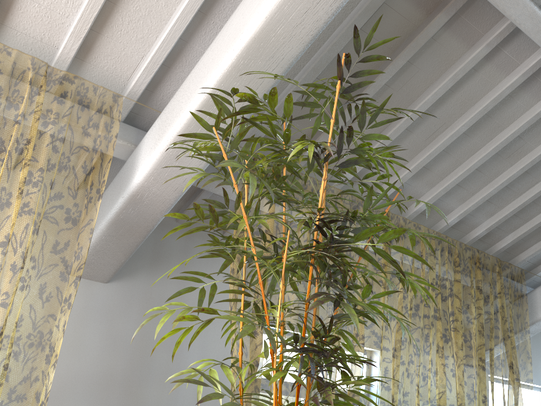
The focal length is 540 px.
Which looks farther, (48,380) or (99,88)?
(99,88)

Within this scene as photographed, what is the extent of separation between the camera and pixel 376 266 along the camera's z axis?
1.95m

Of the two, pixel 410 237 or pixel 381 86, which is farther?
pixel 381 86

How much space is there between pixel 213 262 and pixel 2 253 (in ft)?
19.7

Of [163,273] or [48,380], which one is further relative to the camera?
[48,380]

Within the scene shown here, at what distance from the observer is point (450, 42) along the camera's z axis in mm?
3396

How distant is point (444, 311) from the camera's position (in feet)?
30.3

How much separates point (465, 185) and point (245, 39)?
2734mm

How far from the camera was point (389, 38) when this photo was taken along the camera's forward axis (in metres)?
2.15

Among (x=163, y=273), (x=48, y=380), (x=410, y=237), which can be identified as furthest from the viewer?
(x=48, y=380)

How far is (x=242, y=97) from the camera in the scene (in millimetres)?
1997

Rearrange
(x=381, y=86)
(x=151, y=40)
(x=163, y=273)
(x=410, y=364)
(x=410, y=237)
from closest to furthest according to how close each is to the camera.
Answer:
(x=410, y=237) < (x=151, y=40) < (x=381, y=86) < (x=163, y=273) < (x=410, y=364)

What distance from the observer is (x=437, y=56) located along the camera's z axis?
346 centimetres

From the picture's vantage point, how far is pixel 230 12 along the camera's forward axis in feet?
9.91

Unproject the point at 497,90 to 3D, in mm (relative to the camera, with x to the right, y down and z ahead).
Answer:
(1575, -779, 3715)

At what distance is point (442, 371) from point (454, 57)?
33.8ft

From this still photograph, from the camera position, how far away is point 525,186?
466 centimetres

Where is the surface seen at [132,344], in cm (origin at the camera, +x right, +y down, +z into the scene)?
(-96, 98, 381)

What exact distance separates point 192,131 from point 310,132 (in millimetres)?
1165

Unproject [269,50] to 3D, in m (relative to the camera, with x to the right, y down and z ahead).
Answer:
(-0.01, -0.72, 2.57)

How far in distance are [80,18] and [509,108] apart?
2.96 meters

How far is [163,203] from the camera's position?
10.7 ft

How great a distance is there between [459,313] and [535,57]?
33.8 ft
